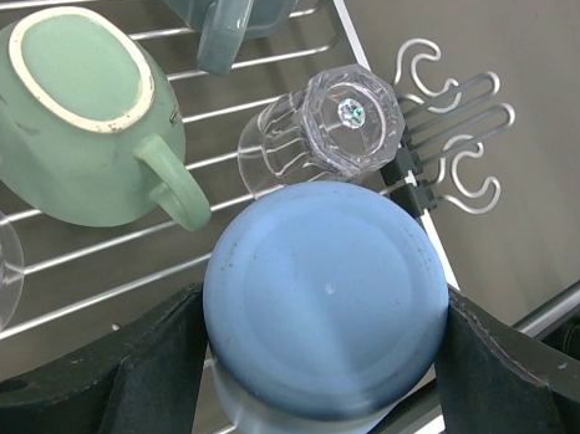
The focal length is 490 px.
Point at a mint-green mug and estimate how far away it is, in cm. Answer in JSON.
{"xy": [77, 123], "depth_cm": 16.8}
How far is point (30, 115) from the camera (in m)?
0.17
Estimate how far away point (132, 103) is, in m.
0.18
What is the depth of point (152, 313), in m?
0.12
